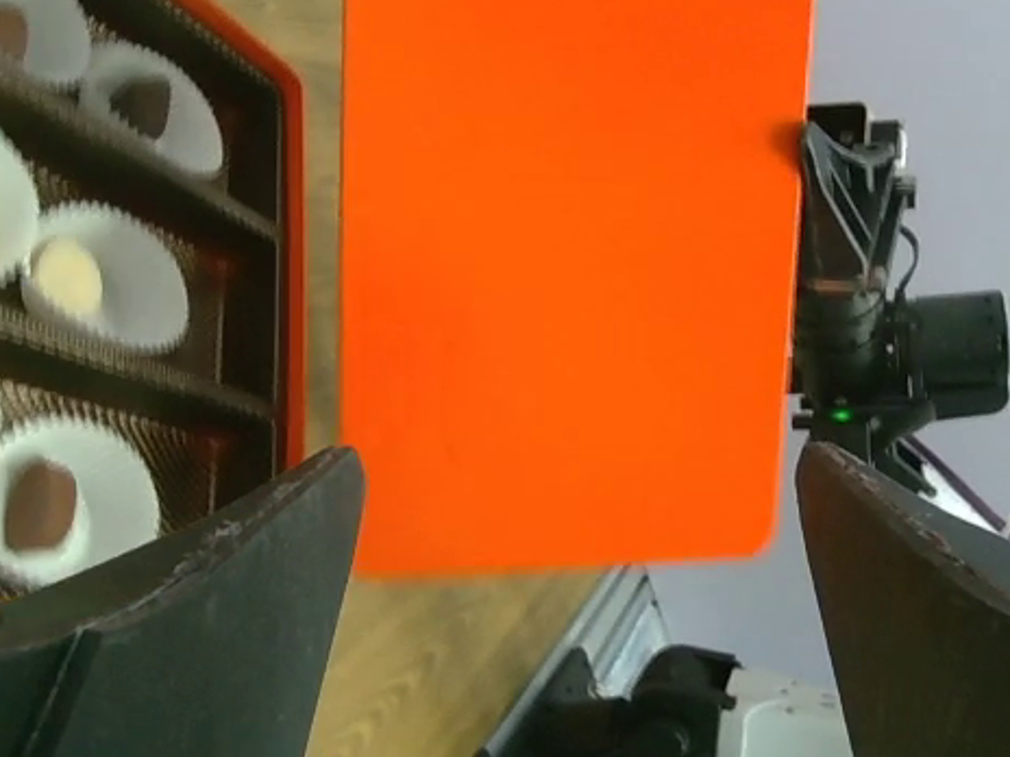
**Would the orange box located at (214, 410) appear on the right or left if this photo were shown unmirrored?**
left

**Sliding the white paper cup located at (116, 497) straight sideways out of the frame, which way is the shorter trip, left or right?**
left

